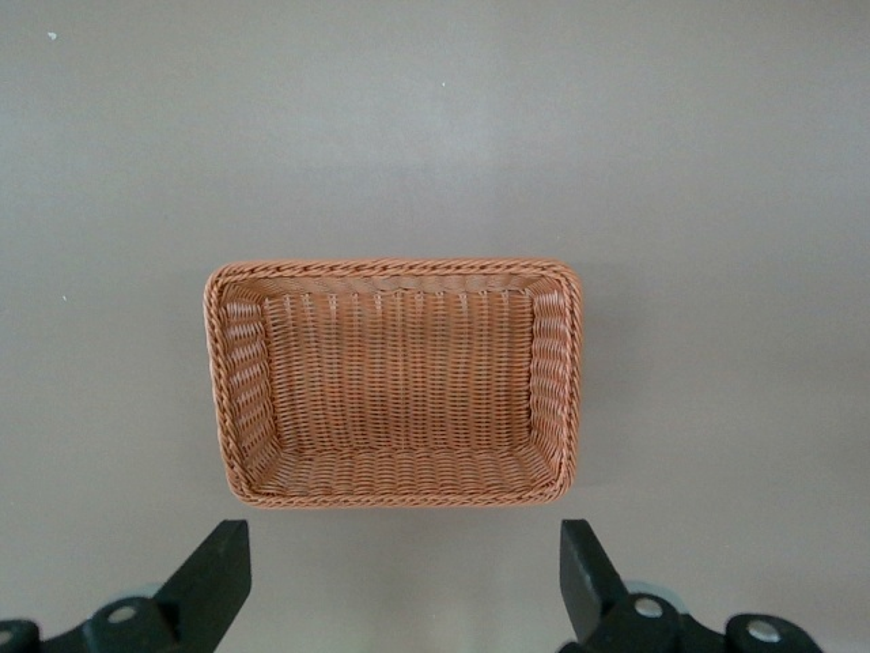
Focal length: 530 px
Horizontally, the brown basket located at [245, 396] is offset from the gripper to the left.
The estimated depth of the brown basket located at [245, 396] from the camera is 20.3 inches.
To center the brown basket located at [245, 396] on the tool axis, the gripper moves 7.1 inches left and 1.2 inches down.
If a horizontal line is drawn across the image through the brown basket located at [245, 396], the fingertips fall below it.
